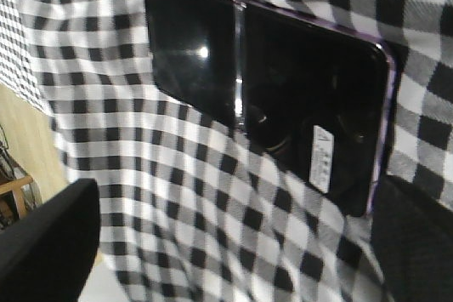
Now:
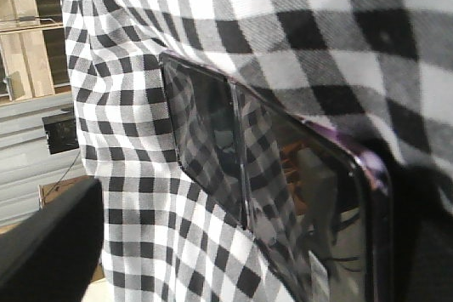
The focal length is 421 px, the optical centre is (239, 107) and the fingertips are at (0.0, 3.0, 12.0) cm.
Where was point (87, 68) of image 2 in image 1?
out of view
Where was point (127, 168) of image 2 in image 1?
[89, 92]
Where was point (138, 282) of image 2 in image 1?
[106, 191]
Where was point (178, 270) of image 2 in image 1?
[155, 170]
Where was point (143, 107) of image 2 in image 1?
[109, 33]
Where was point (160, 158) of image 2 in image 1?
[122, 81]
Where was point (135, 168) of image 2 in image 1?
[98, 91]
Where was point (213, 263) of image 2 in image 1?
[194, 157]
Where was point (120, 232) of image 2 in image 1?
[86, 149]
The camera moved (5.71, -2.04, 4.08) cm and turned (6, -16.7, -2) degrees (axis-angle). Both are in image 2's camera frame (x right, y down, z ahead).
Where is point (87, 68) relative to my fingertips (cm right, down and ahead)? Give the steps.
Same point in image 1: out of view, so can't triangulate
Depth by eye ≈ 28.2 cm
Right of the camera = (x - centre x) * depth / focal length = (87 - 239) * 28.2 / 421 = -10.2 cm
Down from the camera = (y - centre y) * depth / focal length = (68 - 107) * 28.2 / 421 = -2.6 cm
From the fingertips = (right, down, depth) - fingertips = (-10.2, -2.6, 28.2) - (0.0, 3.0, 12.0) = (-10.2, -5.6, 16.2) cm
Between the fingers? no
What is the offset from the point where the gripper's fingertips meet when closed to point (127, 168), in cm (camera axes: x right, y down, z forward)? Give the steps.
Same point in image 1: (89, 92)
Lens distortion: small
Corrected for the turn = (89, 92) rotated by (-6, 16.7, 2) degrees = (217, 133)
Shift in x = 217 - 127 = 90 px
Pixels from centre = 217 - 239 = -22 px
Depth = (focal length * move right - pixels from centre * move ahead) / shift = (421 * 5.71 - (-22) * 4.08) / 90 = (2403.91 - (-89.76)) / 90 = 2493.67 / 90 = 27.7 cm
Right of the camera = (x - centre x) * depth / focal length = (127 - 239) * 27.7 / 421 = -7.4 cm
Down from the camera = (y - centre y) * depth / focal length = (168 - 107) * 27.7 / 421 = 4.0 cm
From the fingertips = (right, down, depth) - fingertips = (-7.4, 4.0, 27.7) - (0.0, 3.0, 12.0) = (-7.4, 1.0, 15.7) cm
Between the fingers? no
